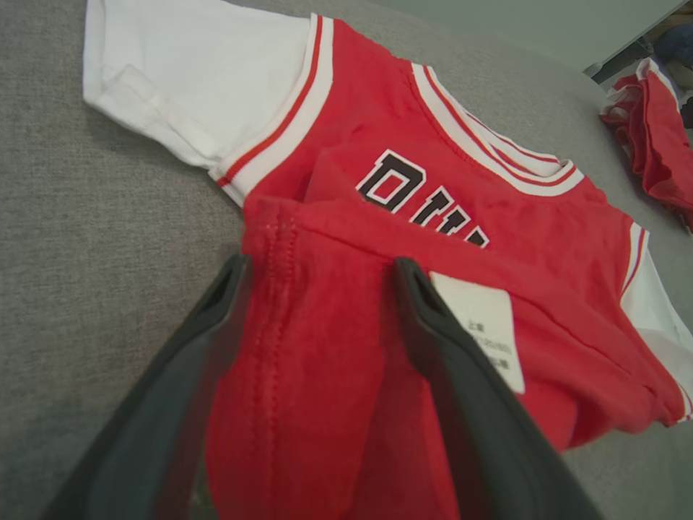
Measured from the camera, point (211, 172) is 13.0 cm away.
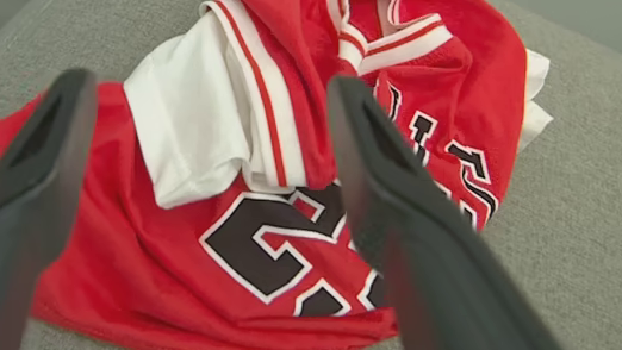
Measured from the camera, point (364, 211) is 8.6 cm away.
